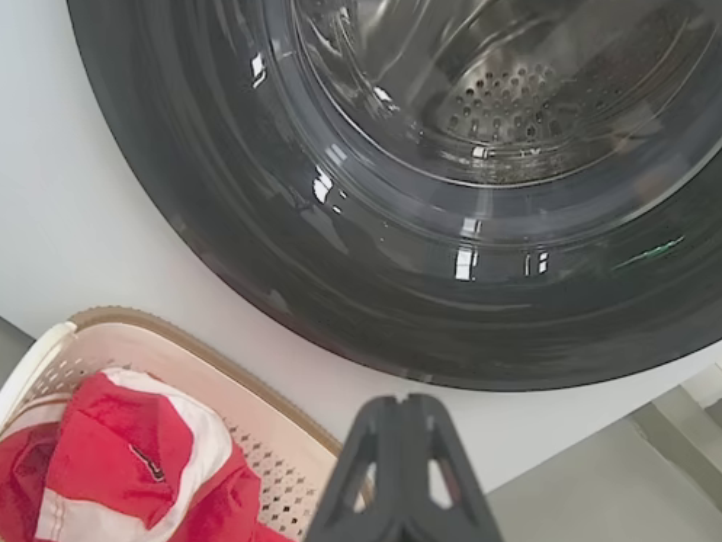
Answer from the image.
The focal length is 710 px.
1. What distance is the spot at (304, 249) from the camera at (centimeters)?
Around 48.8 centimeters.
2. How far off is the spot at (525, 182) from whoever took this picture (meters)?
Around 0.512 meters.
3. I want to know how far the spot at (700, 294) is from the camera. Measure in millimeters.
Around 456 millimeters.
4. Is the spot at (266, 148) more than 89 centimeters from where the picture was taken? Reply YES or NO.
NO.
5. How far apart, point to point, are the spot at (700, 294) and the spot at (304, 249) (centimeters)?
Around 26.7 centimeters.
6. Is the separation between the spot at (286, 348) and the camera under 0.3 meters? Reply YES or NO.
NO.
